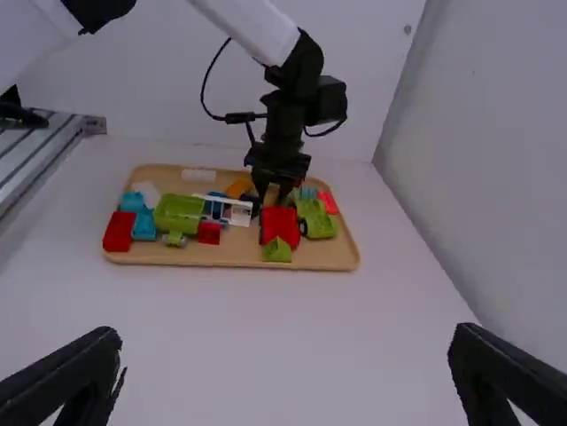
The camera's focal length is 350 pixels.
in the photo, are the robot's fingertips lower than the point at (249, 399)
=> No.
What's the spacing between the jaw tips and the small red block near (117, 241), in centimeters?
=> 43.6 cm.
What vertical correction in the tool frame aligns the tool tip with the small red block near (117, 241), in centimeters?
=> 16.1 cm down.
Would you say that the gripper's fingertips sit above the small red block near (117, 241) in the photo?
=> No.
